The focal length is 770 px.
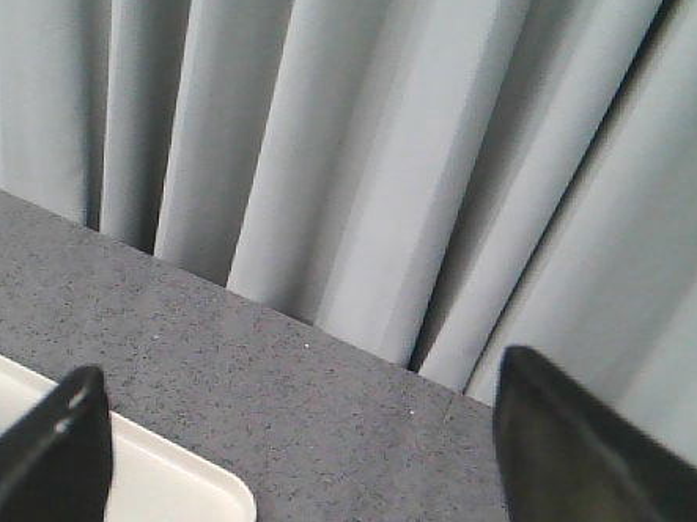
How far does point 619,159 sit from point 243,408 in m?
0.34

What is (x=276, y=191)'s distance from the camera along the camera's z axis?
67.4 cm

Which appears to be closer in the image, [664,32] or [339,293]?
[664,32]

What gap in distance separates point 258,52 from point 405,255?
0.713ft

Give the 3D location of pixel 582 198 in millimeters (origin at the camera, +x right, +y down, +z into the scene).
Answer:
(173, -47, 588)

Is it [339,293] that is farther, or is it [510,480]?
[339,293]

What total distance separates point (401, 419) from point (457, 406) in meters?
0.06

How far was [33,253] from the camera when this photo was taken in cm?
70.7

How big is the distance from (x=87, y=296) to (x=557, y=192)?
40.4 centimetres

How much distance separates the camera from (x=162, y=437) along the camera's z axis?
56.4 centimetres

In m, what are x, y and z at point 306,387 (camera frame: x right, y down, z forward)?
(-0.035, 0.104, 0.649)

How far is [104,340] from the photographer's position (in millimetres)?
635

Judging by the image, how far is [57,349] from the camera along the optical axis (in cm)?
61.2

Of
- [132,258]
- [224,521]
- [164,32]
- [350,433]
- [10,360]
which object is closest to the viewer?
[224,521]

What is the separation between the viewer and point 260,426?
1.967 ft

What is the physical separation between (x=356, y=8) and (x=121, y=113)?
249 millimetres

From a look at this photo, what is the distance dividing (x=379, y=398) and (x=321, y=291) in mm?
125

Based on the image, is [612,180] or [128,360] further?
[128,360]

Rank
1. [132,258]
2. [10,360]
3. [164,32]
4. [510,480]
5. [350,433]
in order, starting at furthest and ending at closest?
[132,258] → [164,32] → [350,433] → [10,360] → [510,480]

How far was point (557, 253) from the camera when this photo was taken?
0.61 meters

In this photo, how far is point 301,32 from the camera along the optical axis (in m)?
0.59

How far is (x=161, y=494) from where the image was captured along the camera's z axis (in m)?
0.52

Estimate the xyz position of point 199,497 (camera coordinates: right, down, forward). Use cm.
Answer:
(-10.0, 15.7, 52.5)
